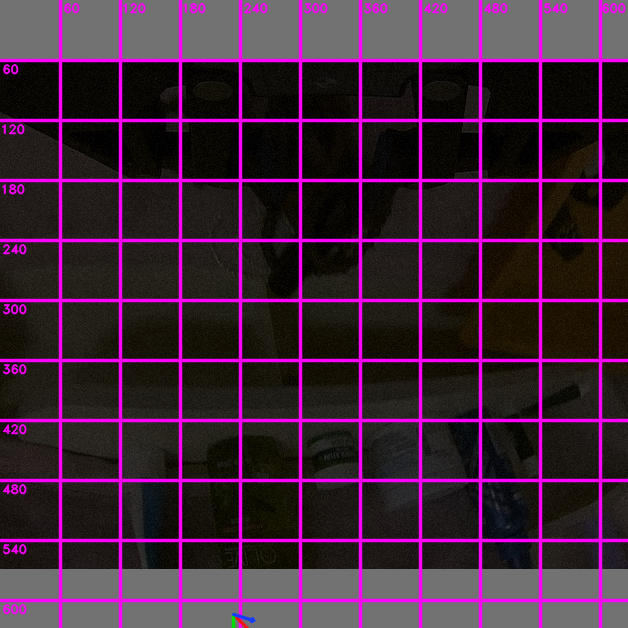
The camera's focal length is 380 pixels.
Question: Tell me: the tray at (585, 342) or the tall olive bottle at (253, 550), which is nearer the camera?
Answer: the tall olive bottle

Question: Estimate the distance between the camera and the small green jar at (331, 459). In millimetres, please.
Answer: ~234 mm

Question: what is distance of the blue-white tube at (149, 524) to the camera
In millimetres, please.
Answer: ~180 mm

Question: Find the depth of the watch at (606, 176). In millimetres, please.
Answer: ~177 mm

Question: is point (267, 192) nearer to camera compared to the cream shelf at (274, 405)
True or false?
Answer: true

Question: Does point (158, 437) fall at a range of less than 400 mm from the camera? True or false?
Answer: true

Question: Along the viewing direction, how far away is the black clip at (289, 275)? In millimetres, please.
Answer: ~228 mm

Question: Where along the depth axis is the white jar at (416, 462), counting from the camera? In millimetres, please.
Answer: ~235 mm

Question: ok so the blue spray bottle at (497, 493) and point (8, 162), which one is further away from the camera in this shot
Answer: the blue spray bottle at (497, 493)

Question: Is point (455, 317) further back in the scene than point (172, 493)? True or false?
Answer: true

